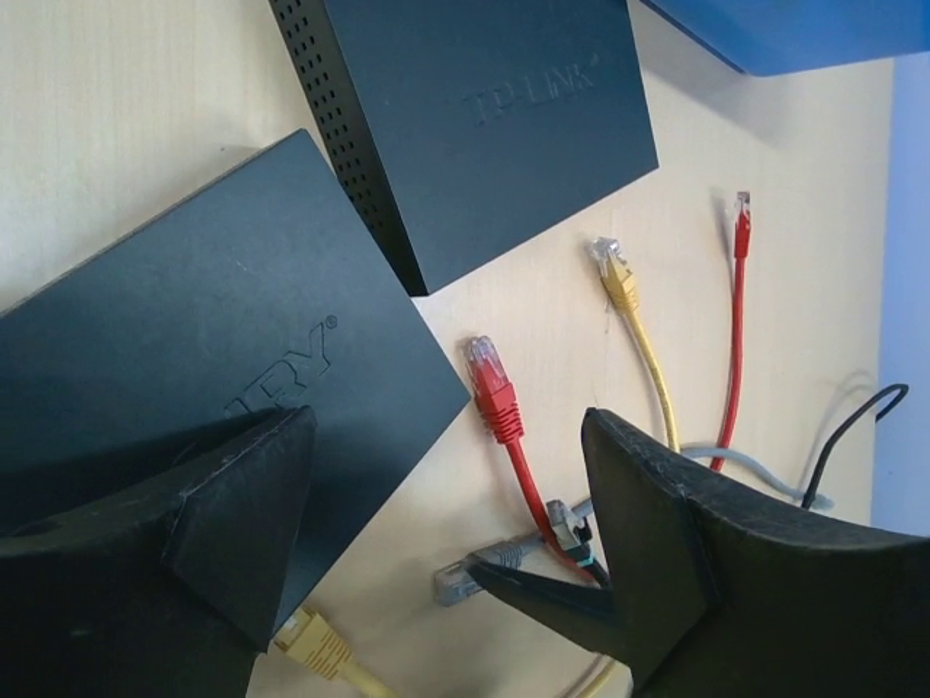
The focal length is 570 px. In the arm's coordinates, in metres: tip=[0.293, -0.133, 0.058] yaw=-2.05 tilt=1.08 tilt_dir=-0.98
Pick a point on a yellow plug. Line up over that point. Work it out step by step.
Yellow plug: pixel (305, 639)
Spot straight below the gripper: (387, 411)
Gap right in the picture ≈ -0.023 m
Gap up in the picture ≈ -0.065 m
Picture right, in the arm's axes = (cos(yaw), sin(yaw)) = (cos(-2.05), sin(-2.05)) = (-0.461, -0.887)
Picture up, in the arm's axes = (-sin(yaw), cos(yaw)) = (0.887, -0.461)
Move = gap right × picture right + gap up × picture up = -0.023 × (-0.461, -0.887) + (-0.065) × (0.887, -0.461) = (-0.047, 0.050) m
Target = tip + move = (0.293, -0.133) + (-0.047, 0.050) = (0.246, -0.083) m
Length of the move = √((-0.047)² + 0.050²) = 0.069 m
Already lined up (within 0.02 m)? 0.069 ≥ 0.02, so no
